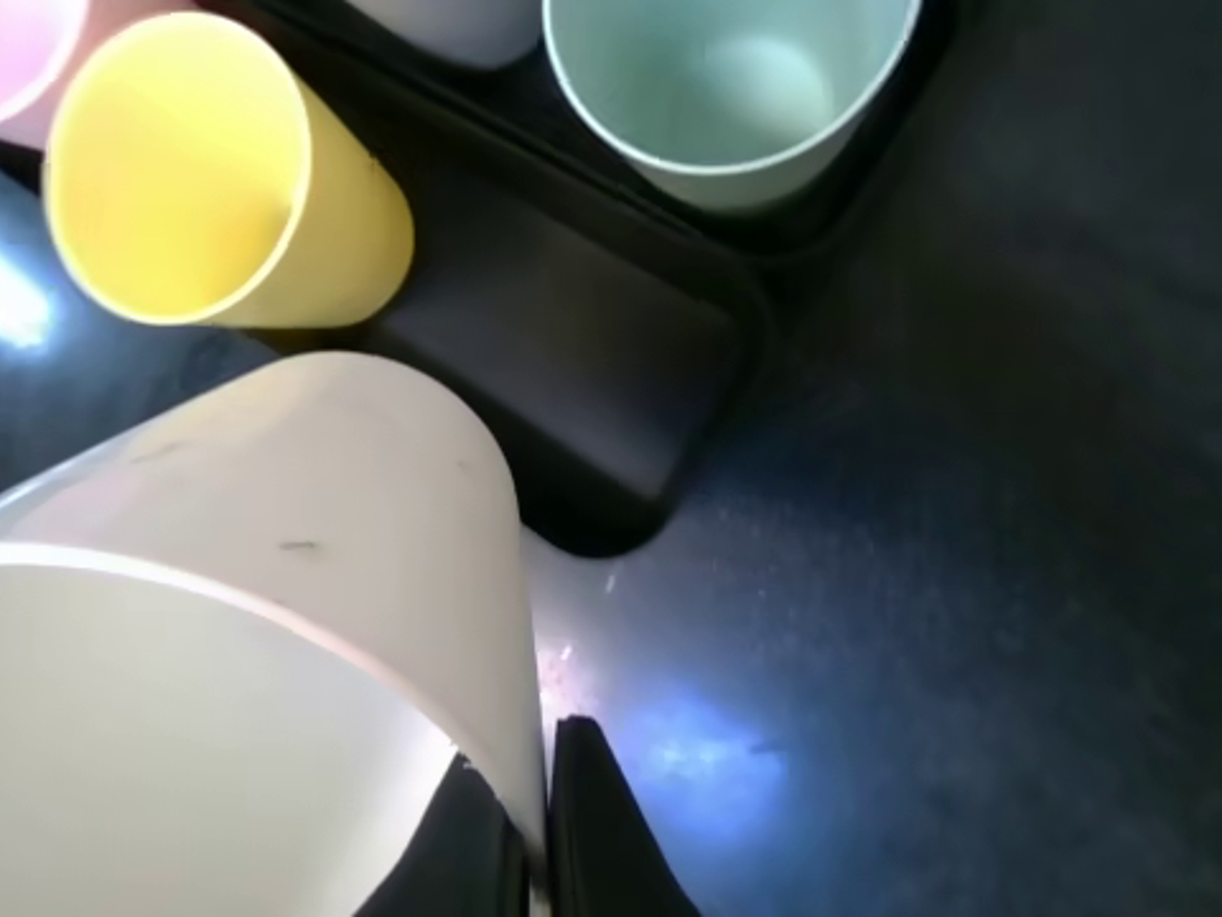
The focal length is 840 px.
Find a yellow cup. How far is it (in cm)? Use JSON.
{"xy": [227, 217], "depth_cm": 25.0}
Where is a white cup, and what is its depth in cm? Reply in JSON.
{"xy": [120, 709], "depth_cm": 11.5}
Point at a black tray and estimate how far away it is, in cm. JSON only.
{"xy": [505, 100], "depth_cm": 25.8}
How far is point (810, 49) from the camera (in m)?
0.23
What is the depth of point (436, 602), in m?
0.08
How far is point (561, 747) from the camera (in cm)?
8.8
